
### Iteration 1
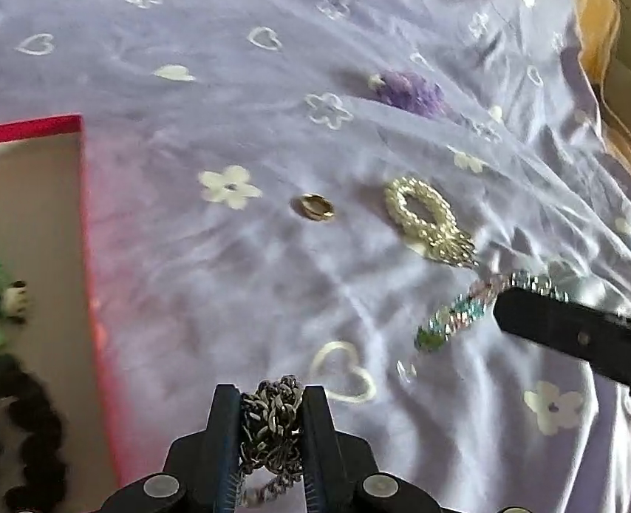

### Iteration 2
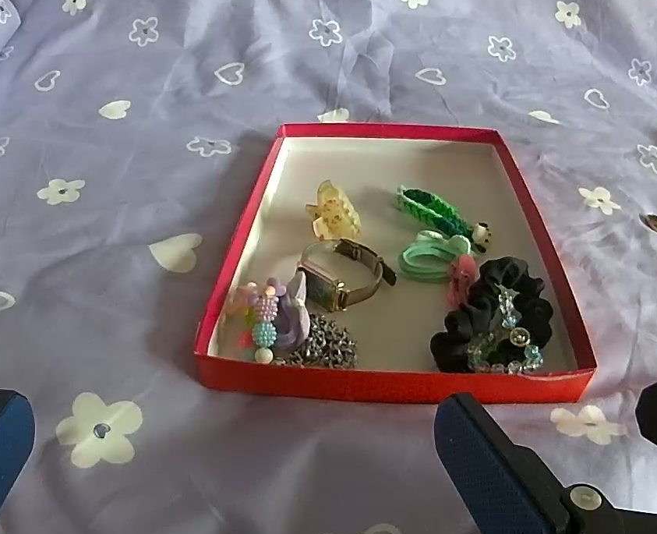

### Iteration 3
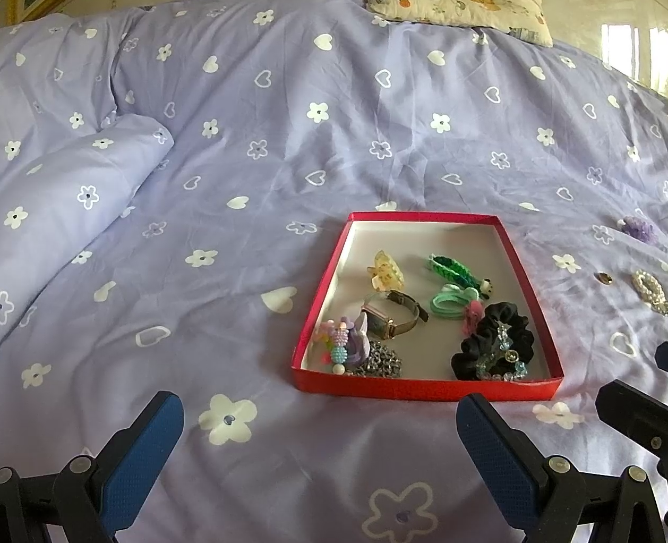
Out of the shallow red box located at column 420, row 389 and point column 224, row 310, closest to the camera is the shallow red box located at column 420, row 389.
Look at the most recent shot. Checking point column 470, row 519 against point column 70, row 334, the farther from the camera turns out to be point column 70, row 334.
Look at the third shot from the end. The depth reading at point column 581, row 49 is 73.2 centimetres.
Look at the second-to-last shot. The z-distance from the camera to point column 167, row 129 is 44.9 centimetres.
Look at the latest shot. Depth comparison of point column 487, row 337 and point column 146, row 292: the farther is point column 146, row 292.
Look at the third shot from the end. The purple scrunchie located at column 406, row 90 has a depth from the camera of 45.7 centimetres.
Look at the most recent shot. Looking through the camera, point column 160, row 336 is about 28.6 centimetres away.
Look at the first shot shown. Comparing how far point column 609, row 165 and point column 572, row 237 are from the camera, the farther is point column 609, row 165.
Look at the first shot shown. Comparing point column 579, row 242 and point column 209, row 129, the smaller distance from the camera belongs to point column 209, row 129.
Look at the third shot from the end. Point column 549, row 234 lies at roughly 40.0 centimetres from the camera.
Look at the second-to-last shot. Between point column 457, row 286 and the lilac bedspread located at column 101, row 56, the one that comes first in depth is point column 457, row 286.
